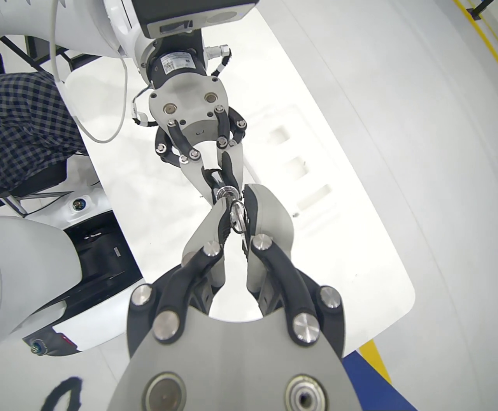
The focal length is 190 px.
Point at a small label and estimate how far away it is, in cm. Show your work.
Location: (176, 62)
Edges: (162, 65), (191, 58)
Size in the image = √((191 − 162)² + (65 − 58)²) = 30 px
Real size ≈ 3.0 cm
Depth = focal length × real size / size in the image = 190 × 3.0 / 30 = 19.0 cm
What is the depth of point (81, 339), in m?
0.639
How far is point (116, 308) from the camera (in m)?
0.653
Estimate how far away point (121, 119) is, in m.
0.468
